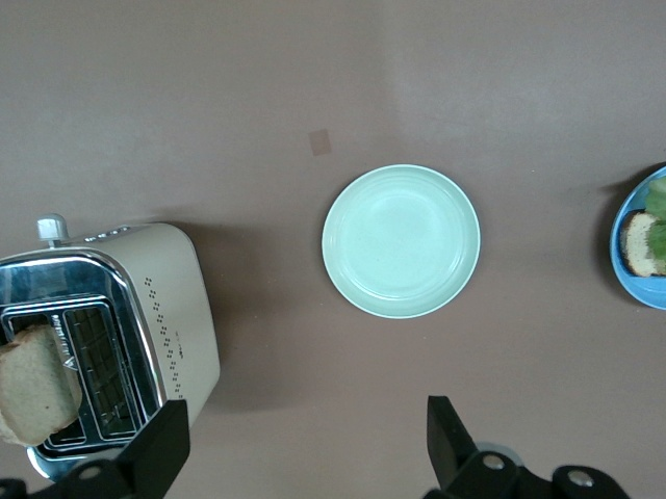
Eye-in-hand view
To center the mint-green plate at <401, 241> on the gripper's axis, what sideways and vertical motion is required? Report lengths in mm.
right 94 millimeters; up 46 millimeters

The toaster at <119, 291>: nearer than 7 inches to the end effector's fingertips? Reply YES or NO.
NO

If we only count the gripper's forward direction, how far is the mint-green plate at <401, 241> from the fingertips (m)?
0.366 meters

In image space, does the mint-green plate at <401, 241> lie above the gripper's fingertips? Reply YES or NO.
YES

